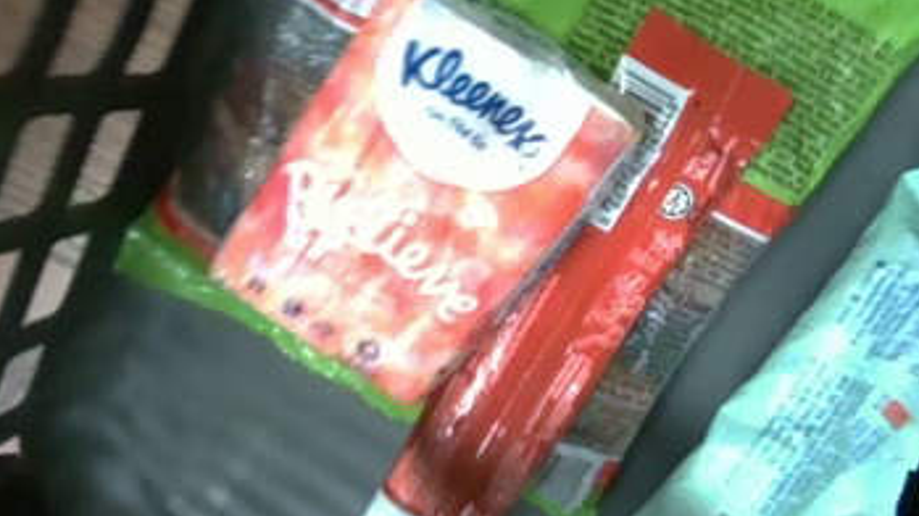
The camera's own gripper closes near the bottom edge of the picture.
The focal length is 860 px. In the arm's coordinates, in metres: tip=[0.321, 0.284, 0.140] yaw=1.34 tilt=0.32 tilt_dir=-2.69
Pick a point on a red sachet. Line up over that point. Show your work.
Red sachet: at (543, 340)
Going straight down, the gripper lands at: (562, 276)
Offset right in the image: about -0.004 m
Offset up in the image: about -0.015 m
Image right, in the arm's axes = (cos(yaw), sin(yaw)) = (cos(1.34), sin(1.34)) = (0.229, 0.973)
Image up, in the arm's axes = (-sin(yaw), cos(yaw)) = (-0.973, 0.229)
Move = offset right * image right + offset up * image up = -0.004 * (0.229, 0.973) + (-0.015) * (-0.973, 0.229) = (0.014, -0.007) m
New position = tip + move = (0.321, 0.284) + (0.014, -0.007) = (0.335, 0.277) m
Distance to move = sqrt(0.014^2 + (-0.007)^2) = 0.016 m
Lined up before moving (within 0.02 m)? 0.016 < 0.02, so yes
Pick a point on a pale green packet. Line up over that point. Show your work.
Pale green packet: at (899, 433)
Going straight down, the gripper lands at: (562, 276)
Offset right in the image: about 0.072 m
Offset up in the image: about -0.034 m
Image right, in the arm's axes = (cos(yaw), sin(yaw)) = (cos(1.34), sin(1.34)) = (0.229, 0.973)
Image up, in the arm's axes = (-sin(yaw), cos(yaw)) = (-0.973, 0.229)
Move = offset right * image right + offset up * image up = 0.072 * (0.229, 0.973) + (-0.034) * (-0.973, 0.229) = (0.050, 0.062) m
New position = tip + move = (0.321, 0.284) + (0.050, 0.062) = (0.371, 0.346) m
Distance to move = sqrt(0.050^2 + 0.062^2) = 0.080 m
Lined up before moving (within 0.02 m)? 0.080 >= 0.02, so no
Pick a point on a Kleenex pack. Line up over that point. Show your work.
Kleenex pack: at (427, 169)
Going straight down, the gripper lands at: (562, 276)
Offset right in the image: about -0.021 m
Offset up in the image: about 0.026 m
Image right, in the arm's axes = (cos(yaw), sin(yaw)) = (cos(1.34), sin(1.34)) = (0.229, 0.973)
Image up, in the arm's axes = (-sin(yaw), cos(yaw)) = (-0.973, 0.229)
Move = offset right * image right + offset up * image up = -0.021 * (0.229, 0.973) + 0.026 * (-0.973, 0.229) = (-0.030, -0.014) m
New position = tip + move = (0.321, 0.284) + (-0.030, -0.014) = (0.291, 0.270) m
Distance to move = sqrt((-0.030)^2 + (-0.014)^2) = 0.033 m
Lined up before moving (within 0.02 m)? 0.033 >= 0.02, so no
